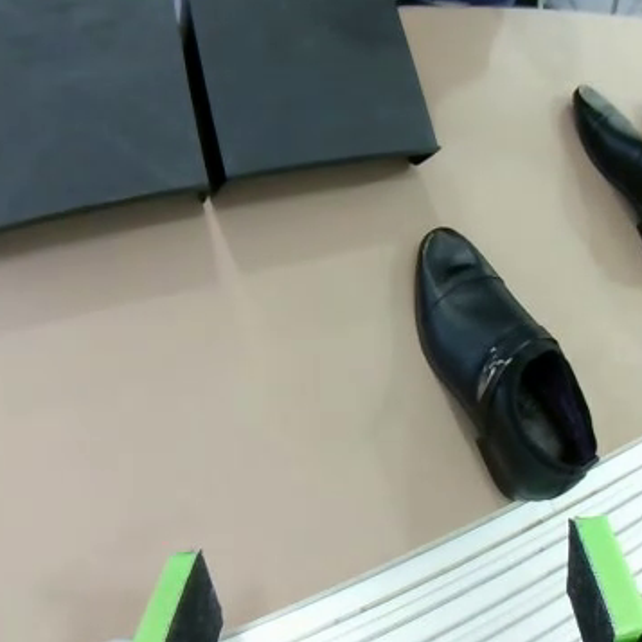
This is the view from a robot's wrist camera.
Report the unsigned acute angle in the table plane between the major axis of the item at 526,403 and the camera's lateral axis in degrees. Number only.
68
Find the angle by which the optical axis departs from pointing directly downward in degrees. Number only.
26
